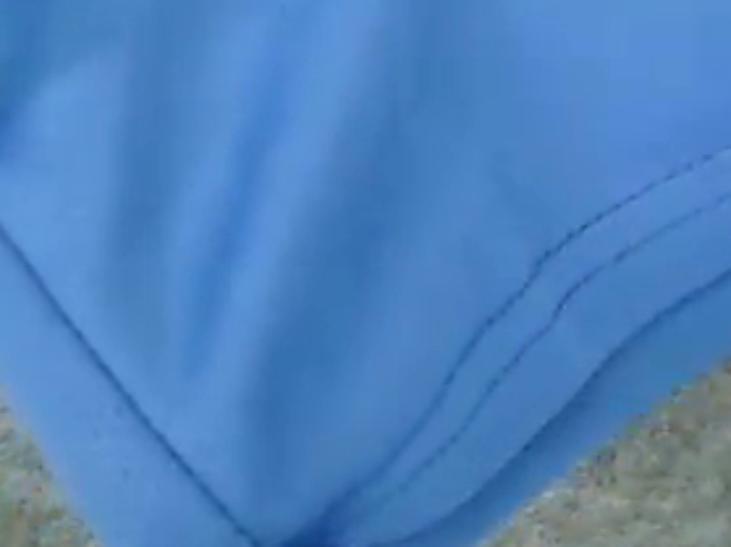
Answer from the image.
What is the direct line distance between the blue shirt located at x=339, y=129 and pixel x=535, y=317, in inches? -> It comes to 1.5 inches.
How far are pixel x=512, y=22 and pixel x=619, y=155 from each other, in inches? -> Straight line: 0.9 inches.
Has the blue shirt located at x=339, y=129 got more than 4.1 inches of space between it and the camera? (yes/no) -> yes
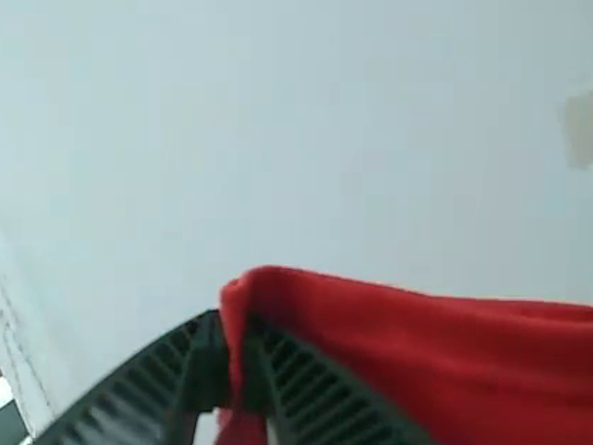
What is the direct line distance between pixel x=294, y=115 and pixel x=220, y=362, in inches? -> It comes to 18.8 inches.
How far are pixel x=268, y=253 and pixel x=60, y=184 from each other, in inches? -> Straight line: 8.4 inches.
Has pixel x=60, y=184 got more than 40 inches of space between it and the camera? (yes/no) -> no
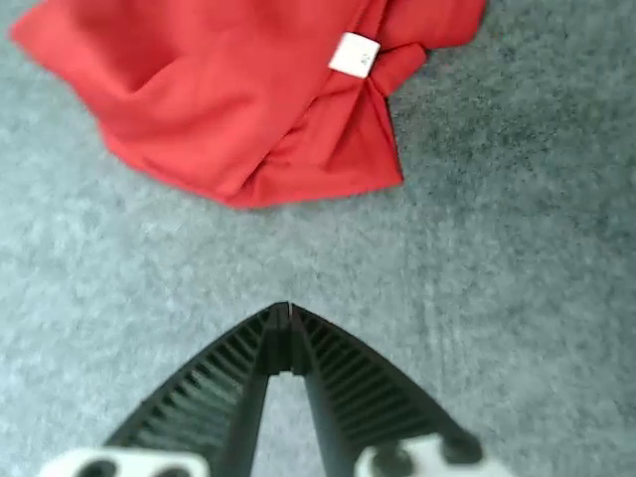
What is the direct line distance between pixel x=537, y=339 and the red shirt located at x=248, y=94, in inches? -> It comes to 6.6 inches.
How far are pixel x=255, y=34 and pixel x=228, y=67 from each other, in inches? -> Straight line: 0.7 inches.
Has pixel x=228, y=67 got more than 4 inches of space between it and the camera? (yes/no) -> yes
